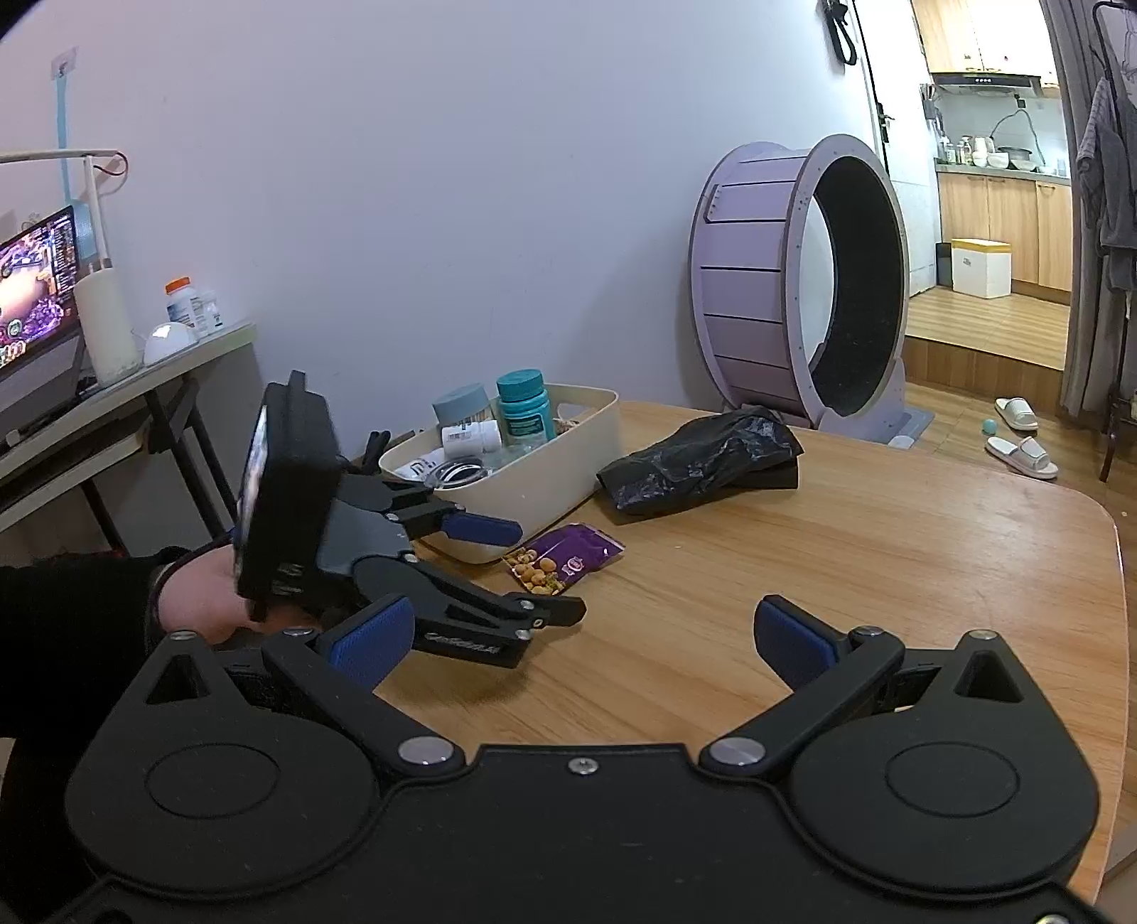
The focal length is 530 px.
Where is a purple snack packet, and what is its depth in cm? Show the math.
Location: (574, 550)
Edge pixels: (520, 582), (602, 532)
Apparent span = sqrt((602 - 520)^2 + (582 - 532)^2) = 96 px
True span: about 6.9 cm
Distance from the camera = focal length * true span / apparent span = 530 * 6.9 / 96 = 38.1 cm
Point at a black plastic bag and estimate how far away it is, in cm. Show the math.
Location: (747, 447)
Edge pixels: (600, 481), (798, 442)
Apparent span = sqrt((798 - 600)^2 + (481 - 442)^2) = 202 px
True span: about 15.4 cm
Distance from the camera = focal length * true span / apparent span = 530 * 15.4 / 202 = 40.4 cm
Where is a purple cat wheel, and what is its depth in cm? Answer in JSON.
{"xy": [747, 232], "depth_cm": 103.2}
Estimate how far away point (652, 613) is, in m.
0.310
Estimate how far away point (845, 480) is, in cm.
39.3
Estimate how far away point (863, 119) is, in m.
1.662
